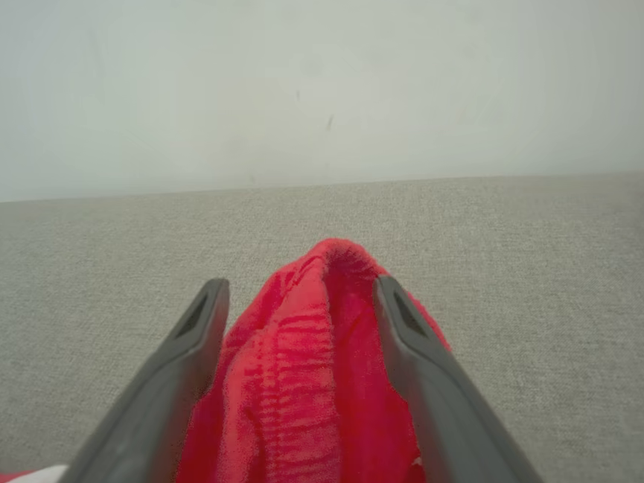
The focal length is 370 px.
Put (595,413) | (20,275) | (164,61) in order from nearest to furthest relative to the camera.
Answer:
(595,413), (20,275), (164,61)

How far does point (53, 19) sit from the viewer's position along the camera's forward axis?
1.484 feet

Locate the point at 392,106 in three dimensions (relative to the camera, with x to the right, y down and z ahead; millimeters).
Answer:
(82, -158, 452)

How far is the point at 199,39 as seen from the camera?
444mm

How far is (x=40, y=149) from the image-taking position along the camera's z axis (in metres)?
0.549

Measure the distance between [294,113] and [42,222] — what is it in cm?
30.8

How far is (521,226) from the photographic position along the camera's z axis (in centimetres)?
25.5

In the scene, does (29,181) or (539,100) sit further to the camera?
(29,181)

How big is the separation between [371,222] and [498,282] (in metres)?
0.104

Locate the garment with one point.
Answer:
(290, 398)

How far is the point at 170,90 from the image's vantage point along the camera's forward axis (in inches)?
18.95

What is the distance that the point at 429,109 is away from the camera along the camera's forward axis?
0.449m

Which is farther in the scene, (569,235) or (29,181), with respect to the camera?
(29,181)

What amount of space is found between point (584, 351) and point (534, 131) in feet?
1.146

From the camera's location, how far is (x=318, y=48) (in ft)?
1.415

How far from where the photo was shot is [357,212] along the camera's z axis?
0.993 feet

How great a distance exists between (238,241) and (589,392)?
0.230 m

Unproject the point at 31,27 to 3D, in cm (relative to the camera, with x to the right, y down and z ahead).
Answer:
(-36.0, -26.5, 46.0)
